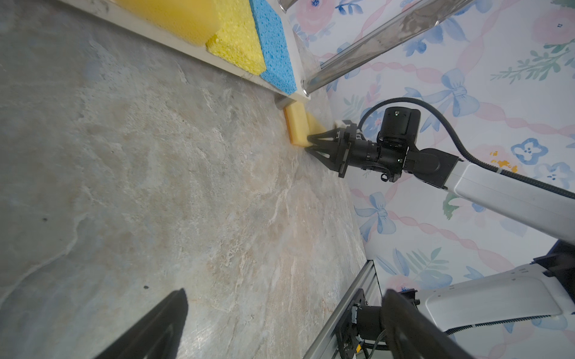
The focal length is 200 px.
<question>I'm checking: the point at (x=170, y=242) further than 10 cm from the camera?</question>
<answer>Yes</answer>
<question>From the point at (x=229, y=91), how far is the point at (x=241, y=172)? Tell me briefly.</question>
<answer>Estimated: 12.0 cm.</answer>
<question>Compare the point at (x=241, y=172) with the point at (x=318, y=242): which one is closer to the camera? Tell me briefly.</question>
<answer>The point at (x=241, y=172), by the look of it.</answer>
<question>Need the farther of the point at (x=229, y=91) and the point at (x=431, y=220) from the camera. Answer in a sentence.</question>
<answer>The point at (x=431, y=220) is further away.</answer>
